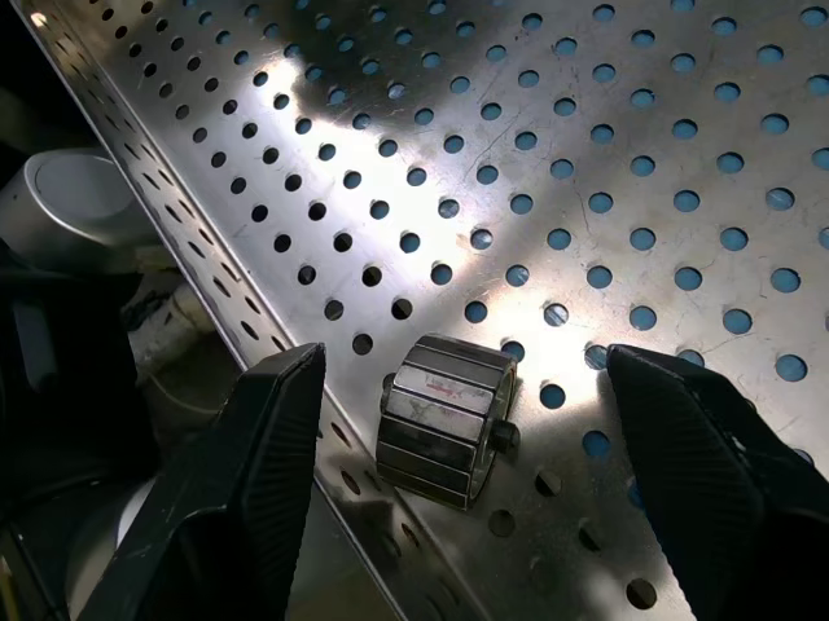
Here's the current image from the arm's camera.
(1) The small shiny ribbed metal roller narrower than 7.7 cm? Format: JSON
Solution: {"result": true}
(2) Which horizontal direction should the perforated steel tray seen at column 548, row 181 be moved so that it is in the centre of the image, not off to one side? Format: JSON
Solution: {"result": "left"}
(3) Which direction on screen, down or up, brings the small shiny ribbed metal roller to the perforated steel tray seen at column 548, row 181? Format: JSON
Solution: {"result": "up"}
